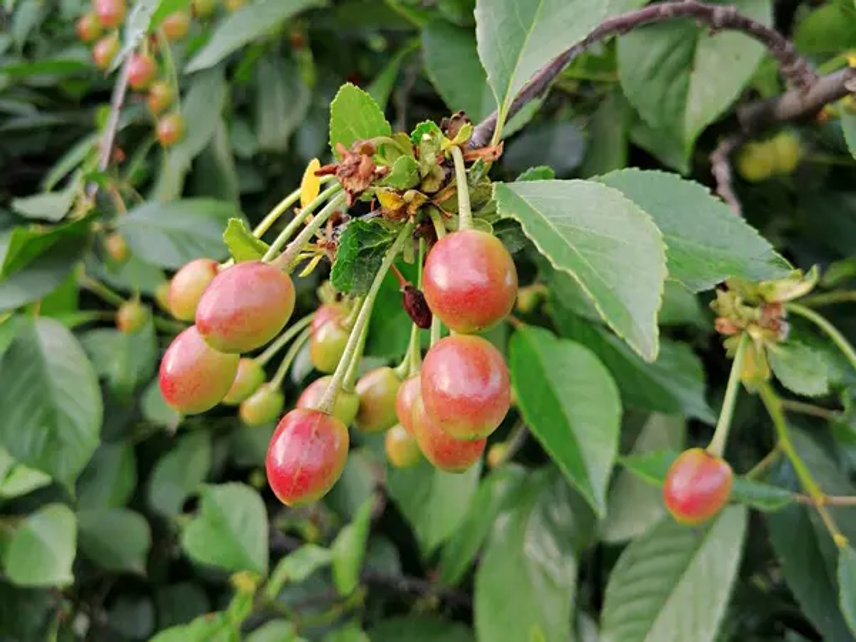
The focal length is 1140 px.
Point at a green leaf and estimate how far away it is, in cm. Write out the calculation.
Position in the image: (698, 231)
Opposite edges: (614, 171), (781, 277)
Apparent size = √((781 - 614)² + (277 - 171)²) = 198 px
True size ≈ 3.1 cm
Distance from the camera = focal length × true size / apparent size = 1140 × 3.1 / 198 = 17.8 cm
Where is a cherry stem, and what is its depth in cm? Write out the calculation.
Position in the image: (361, 323)
Opposite edges: (321, 411), (407, 223)
Apparent size = √((407 - 321)² + (411 - 223)²) = 207 px
True size ≈ 3.1 cm
Distance from the camera = focal length × true size / apparent size = 1140 × 3.1 / 207 = 17.1 cm
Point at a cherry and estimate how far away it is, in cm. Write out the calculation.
Position in the image: (465, 385)
Opposite edges: (454, 335), (477, 438)
Apparent size = √((477 - 454)² + (438 - 335)²) = 106 px
True size ≈ 1.4 cm
Distance from the camera = focal length × true size / apparent size = 1140 × 1.4 / 106 = 15.1 cm
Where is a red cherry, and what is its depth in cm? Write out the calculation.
Position in the image: (470, 281)
Opposite edges: (464, 230), (477, 331)
Apparent size = √((477 - 464)² + (331 - 230)²) = 102 px
True size ≈ 1.3 cm
Distance from the camera = focal length × true size / apparent size = 1140 × 1.3 / 102 = 14.5 cm
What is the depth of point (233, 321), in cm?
15.3
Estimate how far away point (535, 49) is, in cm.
17.2
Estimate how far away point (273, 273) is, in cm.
15.6
